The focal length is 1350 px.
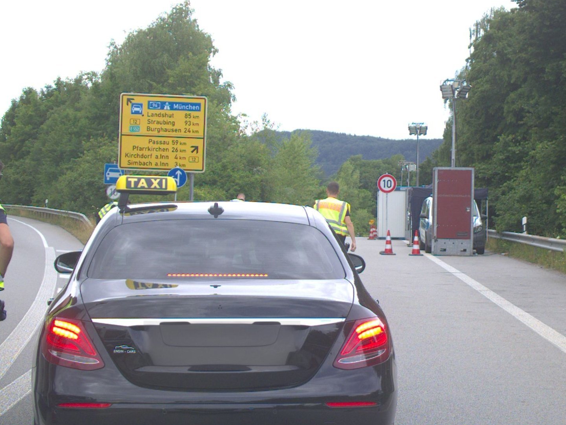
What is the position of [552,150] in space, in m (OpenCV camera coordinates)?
(10.51, -2.40, 52.51)

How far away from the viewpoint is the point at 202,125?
171ft

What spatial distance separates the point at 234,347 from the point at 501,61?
57025 mm

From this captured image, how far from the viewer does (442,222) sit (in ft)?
144

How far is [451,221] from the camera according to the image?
4125 centimetres

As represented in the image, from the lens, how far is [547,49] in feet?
139

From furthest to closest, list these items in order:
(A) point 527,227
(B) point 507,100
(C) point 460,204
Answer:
1. (B) point 507,100
2. (A) point 527,227
3. (C) point 460,204

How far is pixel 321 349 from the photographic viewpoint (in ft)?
20.1

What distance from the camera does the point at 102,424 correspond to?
6033 mm

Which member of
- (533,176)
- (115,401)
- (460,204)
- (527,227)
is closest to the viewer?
(115,401)

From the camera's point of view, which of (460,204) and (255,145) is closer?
(460,204)

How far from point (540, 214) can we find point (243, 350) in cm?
4029

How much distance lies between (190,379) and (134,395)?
26 centimetres

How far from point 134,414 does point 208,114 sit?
46.4m

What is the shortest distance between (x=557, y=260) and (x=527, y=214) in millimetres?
12876

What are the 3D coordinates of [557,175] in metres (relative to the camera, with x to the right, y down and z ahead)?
(9.26, -1.23, 45.30)

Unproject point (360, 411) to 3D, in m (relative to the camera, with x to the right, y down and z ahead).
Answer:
(0.34, 0.88, 6.03)

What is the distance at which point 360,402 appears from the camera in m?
6.09

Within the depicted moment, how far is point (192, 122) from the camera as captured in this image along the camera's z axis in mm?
51991

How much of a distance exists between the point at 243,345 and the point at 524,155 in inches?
2055

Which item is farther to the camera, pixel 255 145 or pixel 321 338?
pixel 255 145

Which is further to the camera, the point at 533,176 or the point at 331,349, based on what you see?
the point at 533,176

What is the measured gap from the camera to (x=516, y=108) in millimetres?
59967
